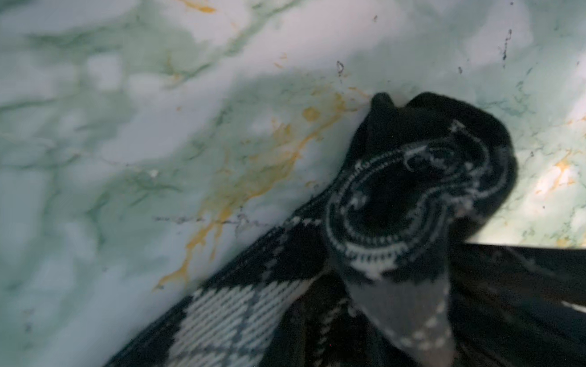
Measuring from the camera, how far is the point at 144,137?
0.281 feet

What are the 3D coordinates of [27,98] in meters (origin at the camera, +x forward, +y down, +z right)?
(0.078, -0.020, -0.062)

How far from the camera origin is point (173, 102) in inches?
3.35

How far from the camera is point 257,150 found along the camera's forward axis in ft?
0.30

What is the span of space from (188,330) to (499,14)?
149mm

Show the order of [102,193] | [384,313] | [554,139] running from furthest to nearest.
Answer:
[554,139]
[102,193]
[384,313]

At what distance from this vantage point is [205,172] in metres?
0.09

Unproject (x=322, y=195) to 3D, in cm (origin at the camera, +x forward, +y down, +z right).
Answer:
(10.0, 0.3, 1.1)

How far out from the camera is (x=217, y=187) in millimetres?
93

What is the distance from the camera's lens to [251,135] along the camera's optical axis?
92mm

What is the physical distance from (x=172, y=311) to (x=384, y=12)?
109mm

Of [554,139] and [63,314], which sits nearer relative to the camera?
[63,314]

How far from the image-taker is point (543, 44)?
11.0 cm

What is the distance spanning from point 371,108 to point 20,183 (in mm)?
94

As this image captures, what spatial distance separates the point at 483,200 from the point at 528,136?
78 millimetres

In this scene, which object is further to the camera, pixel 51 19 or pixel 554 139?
pixel 554 139

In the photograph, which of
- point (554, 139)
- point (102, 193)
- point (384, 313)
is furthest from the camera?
point (554, 139)

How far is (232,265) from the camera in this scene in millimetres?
96

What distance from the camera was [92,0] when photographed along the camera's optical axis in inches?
3.01

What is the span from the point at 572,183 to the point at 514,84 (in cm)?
6.0

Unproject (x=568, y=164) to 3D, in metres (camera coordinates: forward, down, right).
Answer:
(0.126, -0.008, 0.131)

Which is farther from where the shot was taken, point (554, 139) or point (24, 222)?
point (554, 139)

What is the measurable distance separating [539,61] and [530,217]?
0.07 meters
